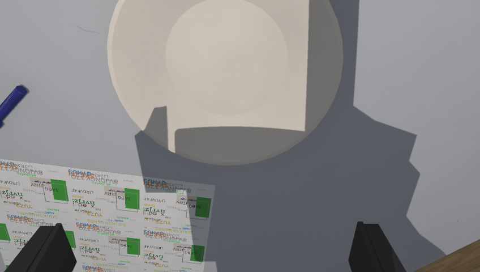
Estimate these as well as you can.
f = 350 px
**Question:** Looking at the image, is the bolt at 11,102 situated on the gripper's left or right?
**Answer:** Left

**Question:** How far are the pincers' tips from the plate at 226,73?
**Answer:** Around 15.9 cm

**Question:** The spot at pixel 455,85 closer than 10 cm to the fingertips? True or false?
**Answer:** False

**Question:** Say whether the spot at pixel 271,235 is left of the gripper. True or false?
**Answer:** False

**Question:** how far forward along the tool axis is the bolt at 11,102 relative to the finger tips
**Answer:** Around 15.6 cm

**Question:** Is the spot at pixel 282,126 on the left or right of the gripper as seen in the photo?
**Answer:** Right

